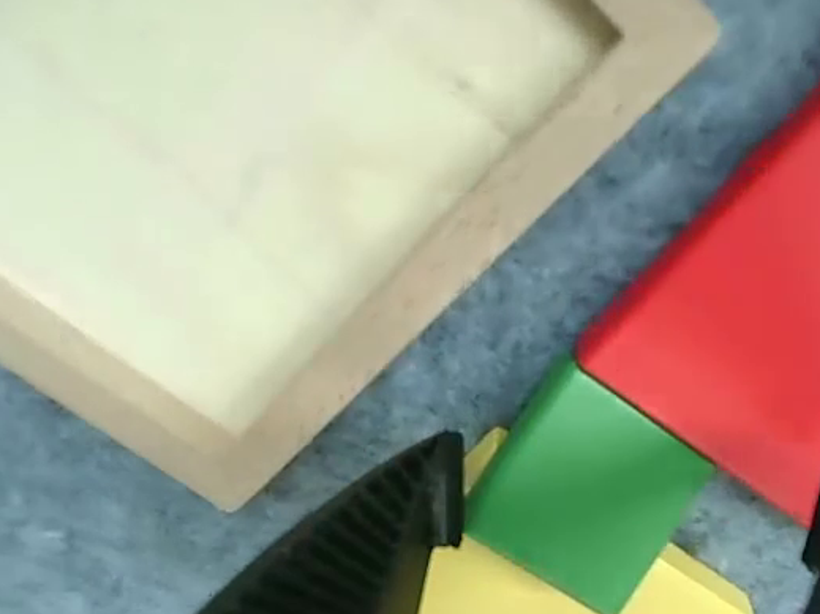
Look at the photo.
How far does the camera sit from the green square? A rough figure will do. 5 inches from the camera.
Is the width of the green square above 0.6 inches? Yes
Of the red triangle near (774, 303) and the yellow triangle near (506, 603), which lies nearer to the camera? The red triangle, it seems.
